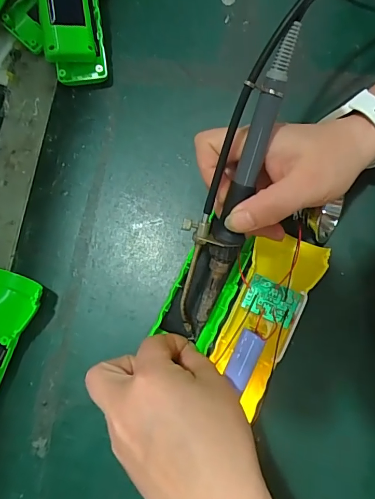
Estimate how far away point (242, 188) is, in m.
0.243
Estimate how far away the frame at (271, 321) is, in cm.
28.2
